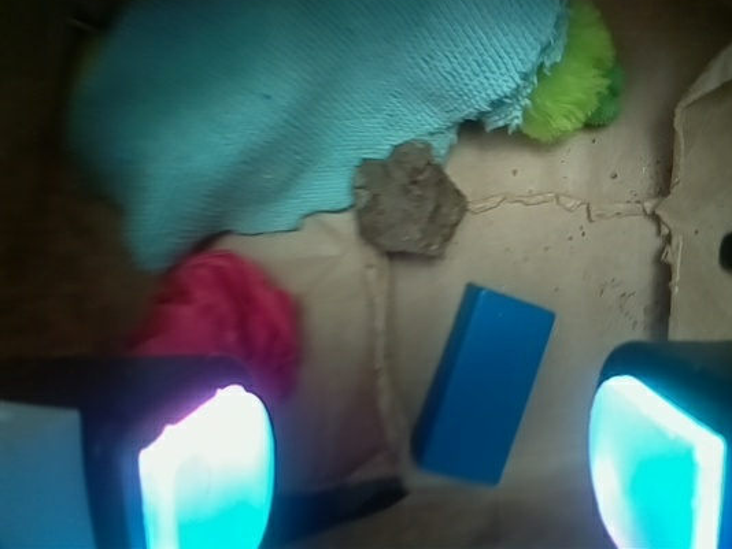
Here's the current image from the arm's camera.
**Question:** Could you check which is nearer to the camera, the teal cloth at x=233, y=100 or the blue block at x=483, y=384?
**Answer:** teal cloth

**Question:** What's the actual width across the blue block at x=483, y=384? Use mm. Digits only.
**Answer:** 29

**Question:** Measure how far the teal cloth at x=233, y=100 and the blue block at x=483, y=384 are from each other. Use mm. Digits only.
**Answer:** 105

